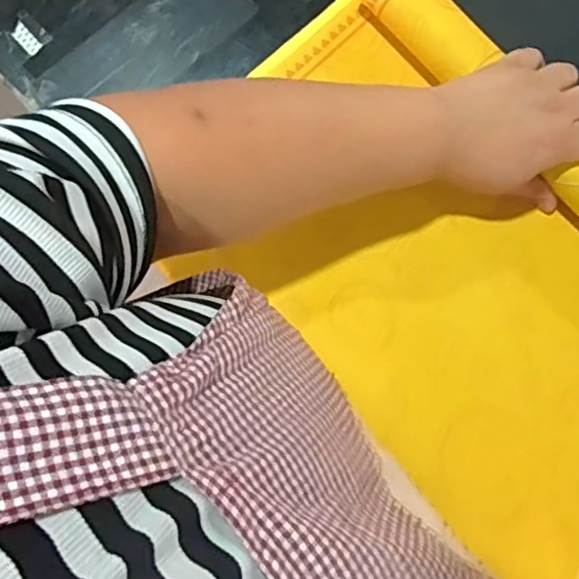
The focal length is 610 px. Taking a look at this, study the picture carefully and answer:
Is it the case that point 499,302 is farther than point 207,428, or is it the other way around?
point 499,302

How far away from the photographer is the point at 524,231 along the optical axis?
479 mm

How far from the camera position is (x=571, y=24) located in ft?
1.839

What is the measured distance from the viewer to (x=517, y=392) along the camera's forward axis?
45.8 centimetres

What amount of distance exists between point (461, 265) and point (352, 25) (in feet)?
0.692

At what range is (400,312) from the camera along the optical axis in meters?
0.459

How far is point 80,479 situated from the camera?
0.181m

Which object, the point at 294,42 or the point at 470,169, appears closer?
the point at 470,169

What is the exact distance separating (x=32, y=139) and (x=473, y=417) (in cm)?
34.7

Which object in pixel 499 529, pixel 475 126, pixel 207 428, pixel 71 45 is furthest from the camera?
pixel 71 45

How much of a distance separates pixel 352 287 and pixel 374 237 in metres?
0.043

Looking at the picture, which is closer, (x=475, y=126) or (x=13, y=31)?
(x=475, y=126)

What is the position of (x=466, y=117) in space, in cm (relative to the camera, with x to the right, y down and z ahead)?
(11.5, -11.2, 38.8)

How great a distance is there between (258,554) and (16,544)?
7.8 cm

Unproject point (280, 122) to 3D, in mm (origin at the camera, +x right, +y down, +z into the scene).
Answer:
(-5, -93, 331)

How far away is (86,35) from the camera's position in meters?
0.544

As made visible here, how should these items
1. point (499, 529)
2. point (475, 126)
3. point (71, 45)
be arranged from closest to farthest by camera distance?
point (475, 126), point (499, 529), point (71, 45)

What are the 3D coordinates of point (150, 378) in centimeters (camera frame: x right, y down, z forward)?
(-4.8, 3.0, 22.0)

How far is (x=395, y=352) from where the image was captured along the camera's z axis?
0.457 m

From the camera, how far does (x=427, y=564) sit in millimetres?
270

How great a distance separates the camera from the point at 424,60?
464mm

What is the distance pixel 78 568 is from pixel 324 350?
0.967 feet

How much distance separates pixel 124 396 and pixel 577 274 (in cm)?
38.5
